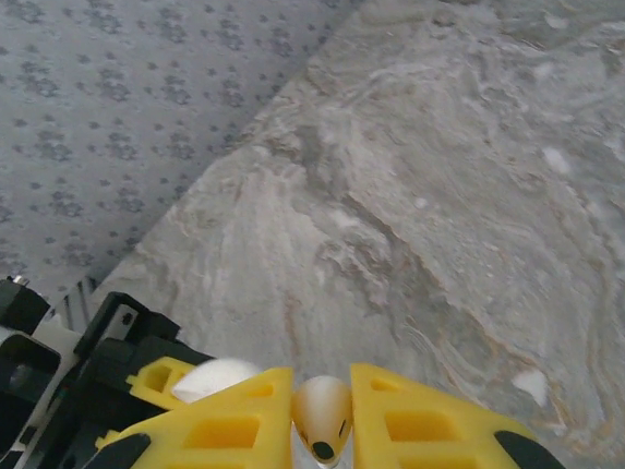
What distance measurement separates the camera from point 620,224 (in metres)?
0.285

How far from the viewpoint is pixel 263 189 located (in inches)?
21.19

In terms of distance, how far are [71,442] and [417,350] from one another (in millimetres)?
225

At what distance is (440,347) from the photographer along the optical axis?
0.308 meters

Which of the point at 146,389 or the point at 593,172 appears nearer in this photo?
the point at 146,389

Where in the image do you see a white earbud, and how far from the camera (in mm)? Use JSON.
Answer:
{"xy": [324, 413], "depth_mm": 86}

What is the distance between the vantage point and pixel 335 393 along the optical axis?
0.290 ft

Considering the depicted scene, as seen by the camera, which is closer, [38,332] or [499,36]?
[38,332]

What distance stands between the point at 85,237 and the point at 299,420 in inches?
26.16

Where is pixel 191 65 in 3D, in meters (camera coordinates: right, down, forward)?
(-0.180, -0.250, 0.627)

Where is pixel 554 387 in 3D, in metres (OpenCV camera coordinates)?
(0.147, 0.093, 0.256)

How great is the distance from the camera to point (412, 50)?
524 mm

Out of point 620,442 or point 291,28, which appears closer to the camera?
point 620,442

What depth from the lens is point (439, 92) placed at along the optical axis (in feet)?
1.495

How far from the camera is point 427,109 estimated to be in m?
0.452

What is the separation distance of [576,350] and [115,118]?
2.001ft

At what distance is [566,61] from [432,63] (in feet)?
0.482

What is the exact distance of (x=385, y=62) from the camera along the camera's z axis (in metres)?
0.542
